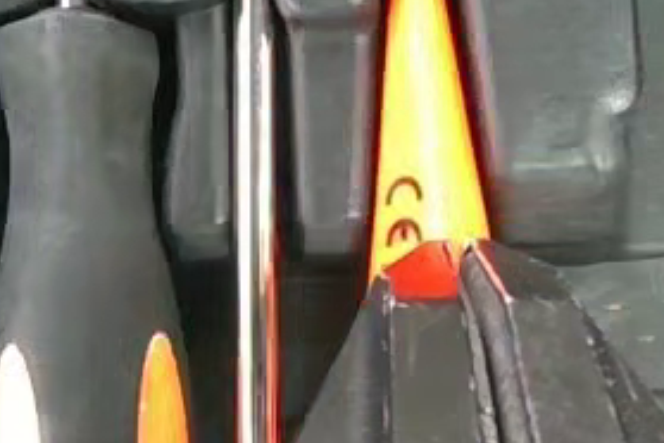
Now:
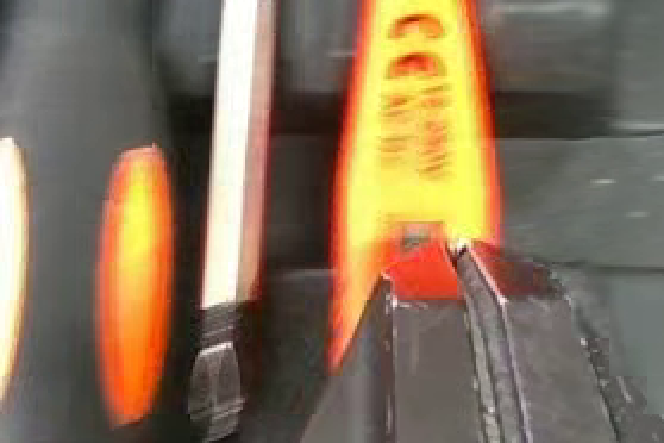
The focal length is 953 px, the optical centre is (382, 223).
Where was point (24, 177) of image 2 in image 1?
[44, 382]
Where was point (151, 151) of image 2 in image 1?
[165, 337]
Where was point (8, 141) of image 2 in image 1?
[24, 344]
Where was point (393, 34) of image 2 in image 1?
[401, 201]
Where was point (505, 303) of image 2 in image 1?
on the gripper
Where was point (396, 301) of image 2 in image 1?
on the gripper
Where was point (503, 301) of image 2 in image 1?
on the gripper
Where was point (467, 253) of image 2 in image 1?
on the gripper
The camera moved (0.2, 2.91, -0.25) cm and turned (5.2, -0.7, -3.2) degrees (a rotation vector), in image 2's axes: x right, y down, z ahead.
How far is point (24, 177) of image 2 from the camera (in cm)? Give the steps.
Same point in image 1: (44, 382)
Lens distortion: small
With the camera's turn undone = (44, 382) rotated by (-5.2, 0.7, 3.2) degrees = (40, 452)
Disparity in y = 452 − 177 = 275 px
Pixels from centre = 452 − 223 = 229 px
Depth = (focal length × move down − pixels from centre × move ahead) / disparity = (953 × 2.91 − 229 × (-0.25)) / 275 = (2773.23 − (-57.25)) / 275 = 2830.48 / 275 = 10.3 cm
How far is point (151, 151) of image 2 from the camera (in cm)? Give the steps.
Same point in image 1: (165, 337)
Lens distortion: small
With the camera's turn undone = (165, 337) rotated by (-5.2, 0.7, 3.2) degrees = (166, 413)
Disparity in y = 413 − 151 = 262 px
Pixels from centre = 413 − 223 = 190 px
Depth = (focal length × move down − pixels from centre × move ahead) / disparity = (953 × 2.91 − 190 × (-0.25)) / 262 = (2773.23 − (-47.5)) / 262 = 2820.73 / 262 = 10.8 cm
